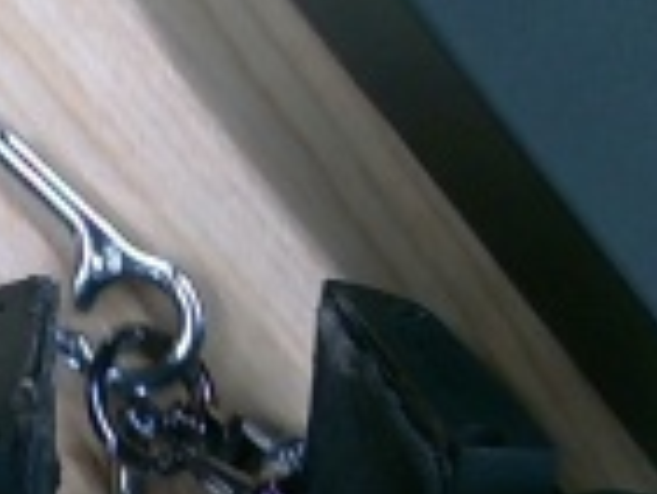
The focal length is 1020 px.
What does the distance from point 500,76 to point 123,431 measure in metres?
0.059

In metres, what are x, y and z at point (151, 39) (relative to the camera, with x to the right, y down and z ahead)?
(-0.021, -0.024, 0.119)

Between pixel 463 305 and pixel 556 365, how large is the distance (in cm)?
1.2

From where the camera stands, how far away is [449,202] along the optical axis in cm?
12.4

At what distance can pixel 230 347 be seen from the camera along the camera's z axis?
0.119 m

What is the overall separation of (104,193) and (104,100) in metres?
0.011

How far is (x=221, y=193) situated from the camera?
0.120 metres

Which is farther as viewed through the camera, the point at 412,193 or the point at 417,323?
the point at 412,193

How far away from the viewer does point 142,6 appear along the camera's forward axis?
0.119 meters

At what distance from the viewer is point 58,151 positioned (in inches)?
4.58

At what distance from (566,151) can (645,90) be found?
0.011 meters

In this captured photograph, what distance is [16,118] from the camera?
116 mm

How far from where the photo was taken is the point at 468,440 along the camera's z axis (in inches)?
2.83

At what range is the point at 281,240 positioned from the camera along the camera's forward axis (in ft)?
0.395

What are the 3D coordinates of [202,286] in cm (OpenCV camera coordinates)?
(-1.5, 0.5, 11.8)

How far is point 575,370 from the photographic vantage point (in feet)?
0.404

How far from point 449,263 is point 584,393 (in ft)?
0.070

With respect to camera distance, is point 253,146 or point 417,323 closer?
point 417,323

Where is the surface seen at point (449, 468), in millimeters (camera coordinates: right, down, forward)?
(8, 15, 72)
